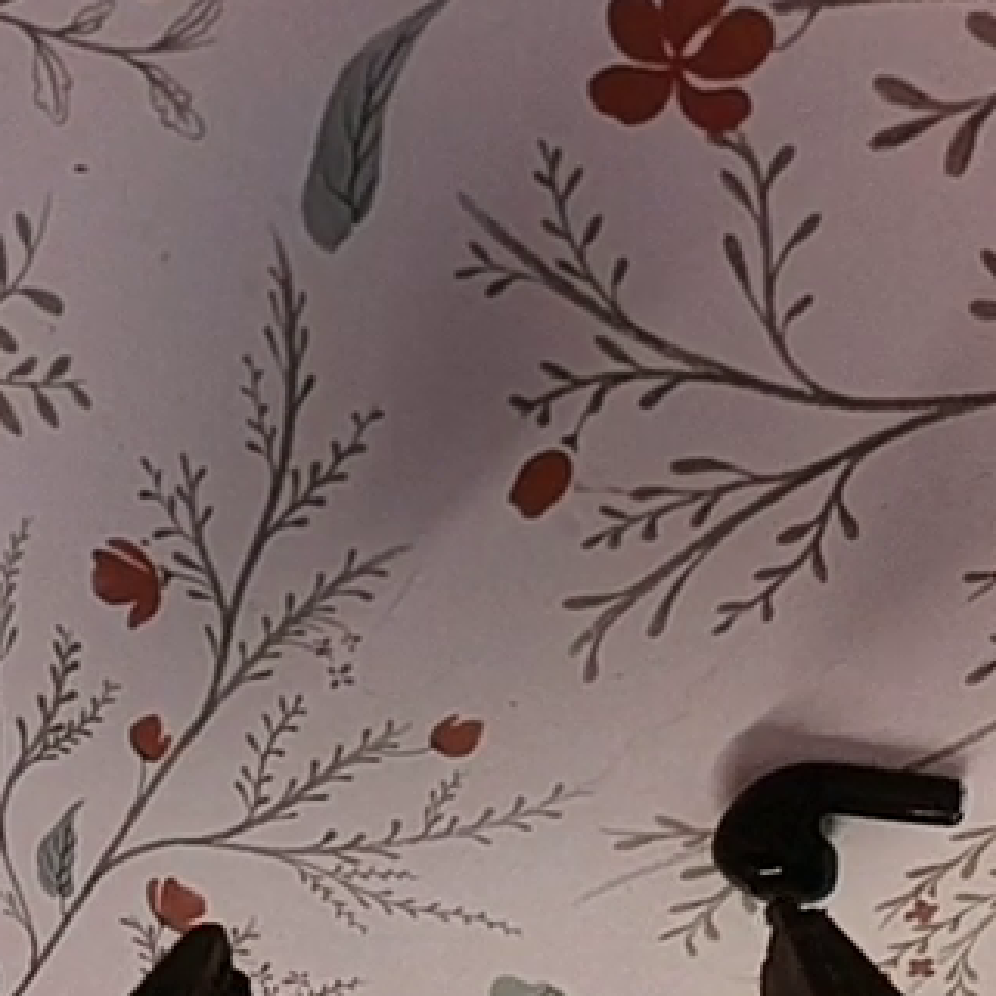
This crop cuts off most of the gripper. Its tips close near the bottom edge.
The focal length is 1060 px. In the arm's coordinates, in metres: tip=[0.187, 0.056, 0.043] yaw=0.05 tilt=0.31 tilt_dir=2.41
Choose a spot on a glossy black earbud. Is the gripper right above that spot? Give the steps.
Glossy black earbud: pixel (774, 851)
Where the gripper would land: (568, 772)
Offset right in the image ~ 0.027 m
Offset up in the image ~ -0.006 m
Image right, in the arm's axes = (cos(yaw), sin(yaw)) = (cos(0.05), sin(0.05)) = (0.999, 0.050)
Image up, in the arm's axes = (-sin(yaw), cos(yaw)) = (-0.050, 0.999)
Move = offset right * image right + offset up * image up = 0.027 * (0.999, 0.050) + (-0.006) * (-0.050, 0.999) = (0.027, -0.005) m
Goal = tip + move = (0.187, 0.056) + (0.027, -0.005) = (0.214, 0.051) m
Distance to move = sqrt(0.027**2 + (-0.005)**2) = 0.027 m
Lined up (within 0.02 m)? 0.027 >= 0.02, so no
